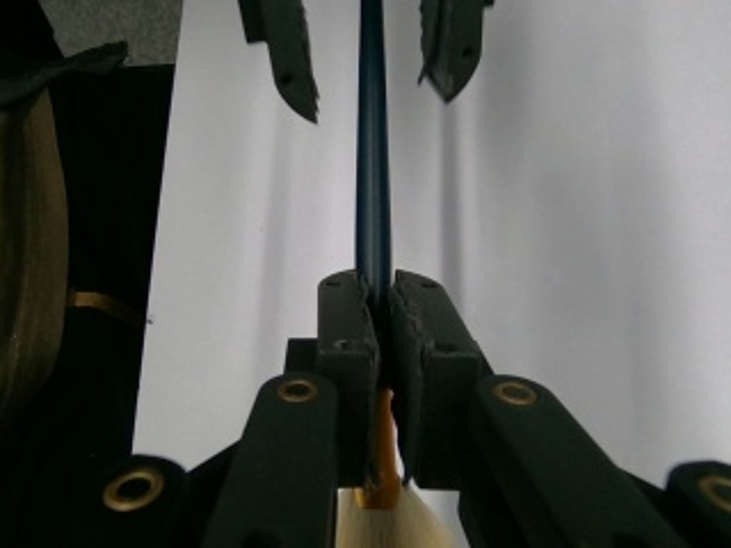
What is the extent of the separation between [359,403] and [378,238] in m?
0.04

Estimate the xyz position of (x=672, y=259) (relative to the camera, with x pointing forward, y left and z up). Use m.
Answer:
(0.202, -0.119, 0.006)

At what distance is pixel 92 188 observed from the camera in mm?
323

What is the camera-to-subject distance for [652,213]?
20.7cm

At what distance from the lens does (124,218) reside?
32.6 centimetres

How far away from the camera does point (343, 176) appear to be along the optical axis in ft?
0.69

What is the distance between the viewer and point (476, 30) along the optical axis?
9.5 cm

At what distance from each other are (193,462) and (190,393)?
0.99 inches

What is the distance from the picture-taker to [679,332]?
195 mm

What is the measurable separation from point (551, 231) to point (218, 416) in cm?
15.0

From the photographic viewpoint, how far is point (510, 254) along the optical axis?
0.20 metres

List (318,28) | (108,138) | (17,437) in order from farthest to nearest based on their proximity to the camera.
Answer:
(108,138) > (17,437) > (318,28)

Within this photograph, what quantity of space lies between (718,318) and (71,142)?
0.38 metres

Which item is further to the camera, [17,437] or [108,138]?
[108,138]

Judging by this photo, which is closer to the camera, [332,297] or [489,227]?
[332,297]

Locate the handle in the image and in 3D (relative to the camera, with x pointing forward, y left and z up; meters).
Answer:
(368, 138), at (0.108, -0.001, 0.030)

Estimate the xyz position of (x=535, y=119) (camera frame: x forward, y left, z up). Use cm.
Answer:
(21.8, -7.2, 6.6)

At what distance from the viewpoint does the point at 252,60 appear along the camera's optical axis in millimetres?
225
